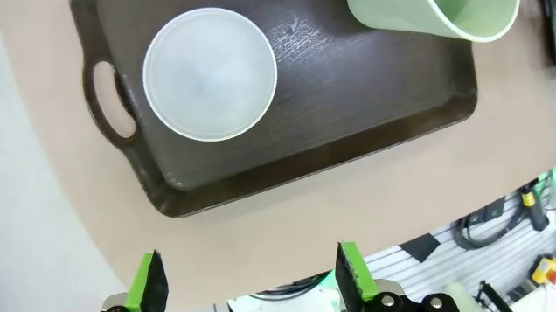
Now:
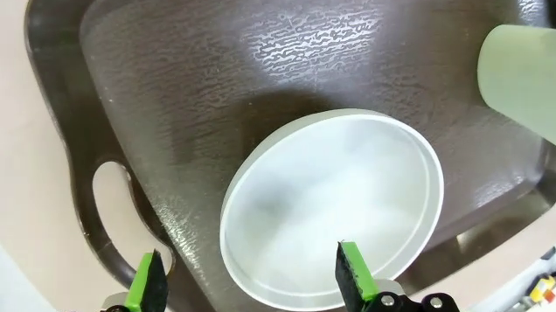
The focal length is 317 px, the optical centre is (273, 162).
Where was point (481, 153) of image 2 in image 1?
[356, 56]
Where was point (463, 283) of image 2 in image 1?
[393, 197]
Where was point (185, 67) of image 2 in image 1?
[144, 10]
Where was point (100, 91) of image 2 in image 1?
[103, 25]
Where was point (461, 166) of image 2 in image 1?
[337, 66]
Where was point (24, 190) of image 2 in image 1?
[56, 87]
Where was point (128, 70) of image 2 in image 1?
[117, 13]
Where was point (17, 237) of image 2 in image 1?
[46, 122]
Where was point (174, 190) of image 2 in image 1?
[137, 78]
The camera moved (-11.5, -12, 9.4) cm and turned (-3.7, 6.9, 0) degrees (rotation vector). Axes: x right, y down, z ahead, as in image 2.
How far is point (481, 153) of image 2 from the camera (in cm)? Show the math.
Match in image 1: (356, 56)
Lens distortion: too large to triangulate
Depth by eye ~ 21.2 cm
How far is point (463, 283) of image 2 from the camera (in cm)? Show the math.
Match in image 1: (393, 197)
Lens distortion: too large to triangulate
Depth by eye ~ 30.2 cm
